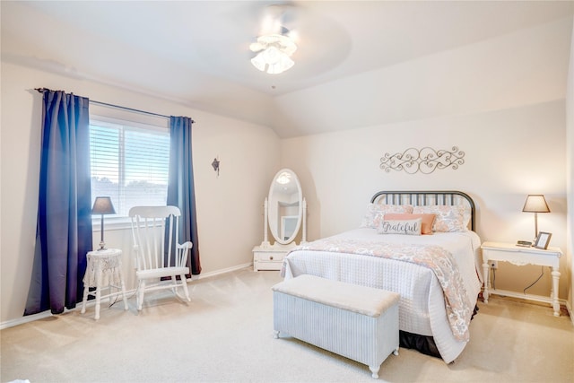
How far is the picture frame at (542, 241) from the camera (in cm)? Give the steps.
Edge pixels: (545, 231), (539, 249)
True size ≈ 18.0 cm
Size in pixels = √((545 - 539)² + (249 - 231)²) = 19 px
Focal length ≈ 300 px
Depth = focal length × true size / size in pixels = 300 × 18.0 / 19 = 284.2 cm
